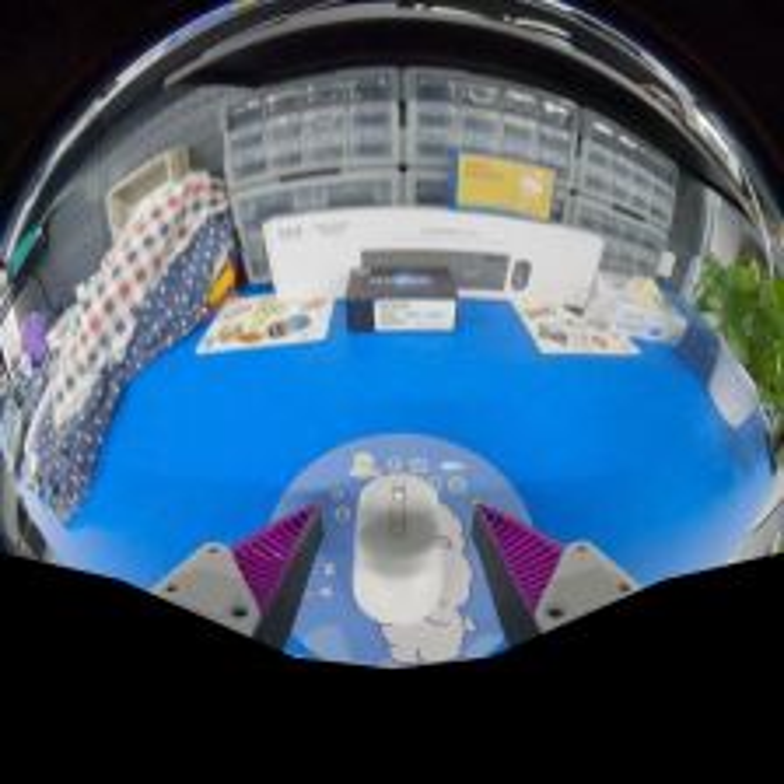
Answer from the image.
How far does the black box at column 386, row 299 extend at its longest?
About 5.4 in

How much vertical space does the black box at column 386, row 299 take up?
About 2.1 in

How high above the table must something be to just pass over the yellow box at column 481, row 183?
About 8.8 in

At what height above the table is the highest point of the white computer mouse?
About 1.6 in

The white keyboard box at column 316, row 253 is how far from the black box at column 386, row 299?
About 5.5 in

